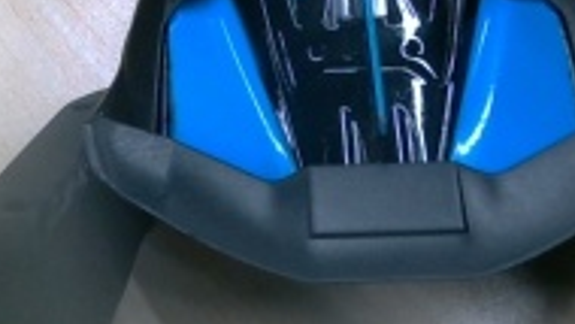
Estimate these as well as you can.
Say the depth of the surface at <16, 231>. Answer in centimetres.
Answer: 6.5 centimeters
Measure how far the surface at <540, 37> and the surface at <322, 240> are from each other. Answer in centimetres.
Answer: 3.8 centimeters
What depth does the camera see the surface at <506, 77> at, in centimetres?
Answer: 7.6 centimeters
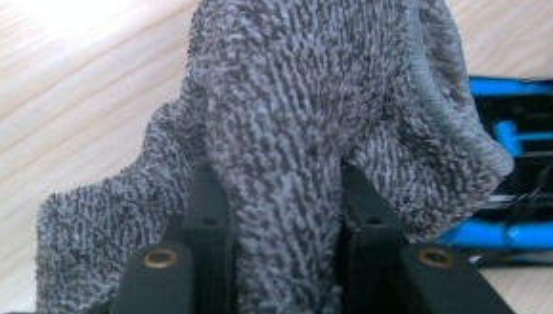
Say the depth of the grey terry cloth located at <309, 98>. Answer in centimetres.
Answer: 7.8 centimeters
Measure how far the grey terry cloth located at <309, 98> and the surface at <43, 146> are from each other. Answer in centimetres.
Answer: 10.4 centimeters
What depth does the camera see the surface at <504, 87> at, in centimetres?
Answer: 14.9 centimeters
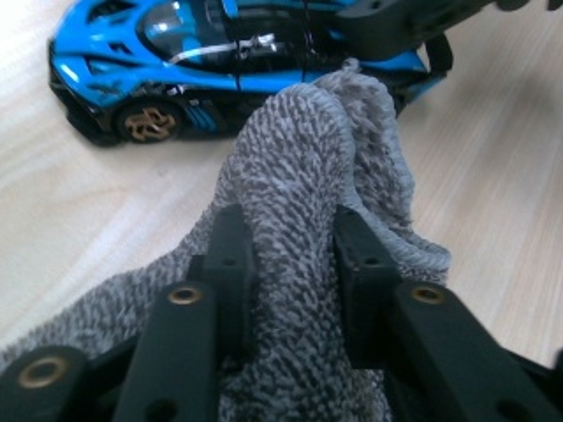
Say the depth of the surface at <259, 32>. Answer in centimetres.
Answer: 13.3 centimeters
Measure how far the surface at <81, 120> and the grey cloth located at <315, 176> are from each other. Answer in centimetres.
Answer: 8.9 centimeters
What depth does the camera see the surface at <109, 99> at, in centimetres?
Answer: 11.6 centimeters
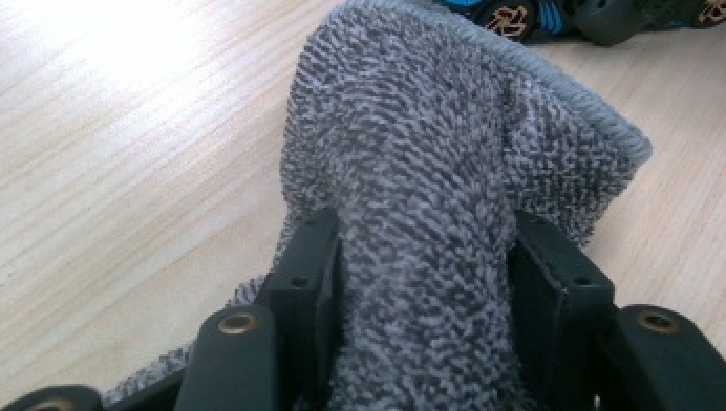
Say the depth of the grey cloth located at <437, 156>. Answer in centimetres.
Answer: 8.3 centimeters
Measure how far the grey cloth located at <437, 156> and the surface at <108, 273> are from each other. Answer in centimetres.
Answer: 9.7 centimeters
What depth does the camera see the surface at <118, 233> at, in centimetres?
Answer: 13.2 centimeters
